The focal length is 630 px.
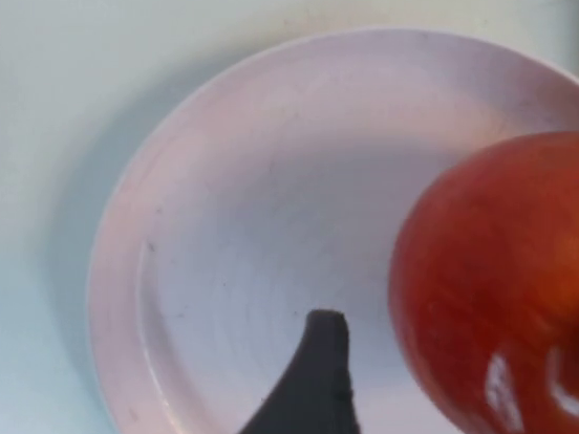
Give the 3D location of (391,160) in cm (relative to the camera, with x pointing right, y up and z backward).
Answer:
(3.2, 1.7, -19.8)

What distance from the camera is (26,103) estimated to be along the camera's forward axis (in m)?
0.213

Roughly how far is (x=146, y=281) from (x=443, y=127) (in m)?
0.108

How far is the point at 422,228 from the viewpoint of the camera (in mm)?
149

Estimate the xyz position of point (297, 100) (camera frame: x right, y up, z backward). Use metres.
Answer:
(0.002, 0.036, -0.194)

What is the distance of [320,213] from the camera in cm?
20.5

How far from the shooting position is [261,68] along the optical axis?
0.598 ft

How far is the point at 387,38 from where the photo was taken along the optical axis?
178 mm

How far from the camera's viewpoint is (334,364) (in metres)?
0.089

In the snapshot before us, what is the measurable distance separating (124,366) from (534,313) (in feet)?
0.454

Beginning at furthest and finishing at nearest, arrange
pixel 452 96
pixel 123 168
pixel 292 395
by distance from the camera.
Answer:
1. pixel 123 168
2. pixel 452 96
3. pixel 292 395

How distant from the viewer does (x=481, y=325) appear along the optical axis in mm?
133

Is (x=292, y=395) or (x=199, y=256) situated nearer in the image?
(x=292, y=395)

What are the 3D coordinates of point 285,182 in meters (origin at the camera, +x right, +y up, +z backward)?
(-0.001, 0.011, -0.204)

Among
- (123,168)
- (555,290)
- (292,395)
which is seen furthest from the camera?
(123,168)

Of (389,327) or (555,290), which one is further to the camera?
(389,327)

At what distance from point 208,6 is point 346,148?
0.198 ft

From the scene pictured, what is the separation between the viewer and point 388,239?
0.670 feet

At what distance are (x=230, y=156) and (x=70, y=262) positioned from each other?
7.1 centimetres

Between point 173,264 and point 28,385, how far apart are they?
0.256 ft

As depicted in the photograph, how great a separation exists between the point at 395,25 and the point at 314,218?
64 millimetres

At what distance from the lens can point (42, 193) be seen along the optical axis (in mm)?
220

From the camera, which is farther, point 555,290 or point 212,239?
point 212,239
